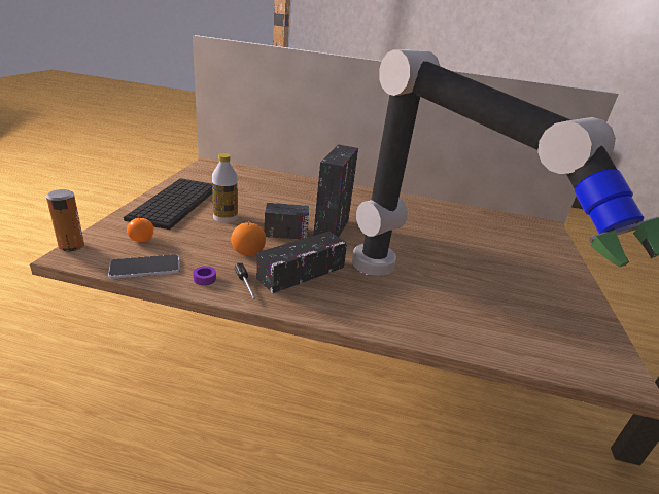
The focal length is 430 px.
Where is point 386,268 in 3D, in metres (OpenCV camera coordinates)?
(0.135, 0.050, 1.025)

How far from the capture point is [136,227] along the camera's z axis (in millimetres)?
1022

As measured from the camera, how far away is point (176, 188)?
130.6cm

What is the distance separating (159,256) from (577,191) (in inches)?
33.30

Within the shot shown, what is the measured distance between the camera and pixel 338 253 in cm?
101.2

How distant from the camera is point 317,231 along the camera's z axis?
1.128m

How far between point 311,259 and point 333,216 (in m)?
0.178

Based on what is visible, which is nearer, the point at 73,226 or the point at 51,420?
the point at 73,226

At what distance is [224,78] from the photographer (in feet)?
4.767

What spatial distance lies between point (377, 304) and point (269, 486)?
69.4cm

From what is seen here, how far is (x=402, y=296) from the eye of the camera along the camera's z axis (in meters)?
0.970

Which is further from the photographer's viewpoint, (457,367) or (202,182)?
(202,182)

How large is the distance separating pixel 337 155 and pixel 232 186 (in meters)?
0.290

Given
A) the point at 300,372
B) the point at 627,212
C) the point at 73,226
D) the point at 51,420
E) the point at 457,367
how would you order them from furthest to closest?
1. the point at 300,372
2. the point at 51,420
3. the point at 73,226
4. the point at 457,367
5. the point at 627,212

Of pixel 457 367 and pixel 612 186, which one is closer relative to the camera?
pixel 612 186

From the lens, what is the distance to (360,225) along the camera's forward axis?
100.8 cm

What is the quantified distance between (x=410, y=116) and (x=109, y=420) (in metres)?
1.280

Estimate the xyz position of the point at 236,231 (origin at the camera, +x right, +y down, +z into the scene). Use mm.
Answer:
(-219, -38, 1019)

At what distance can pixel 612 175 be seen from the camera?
634mm

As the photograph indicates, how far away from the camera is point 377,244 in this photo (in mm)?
1011

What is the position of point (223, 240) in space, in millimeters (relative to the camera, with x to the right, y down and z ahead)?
(-269, -17, 1105)

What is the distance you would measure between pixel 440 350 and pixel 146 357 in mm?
1203

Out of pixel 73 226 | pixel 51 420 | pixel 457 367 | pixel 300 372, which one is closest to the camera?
pixel 457 367
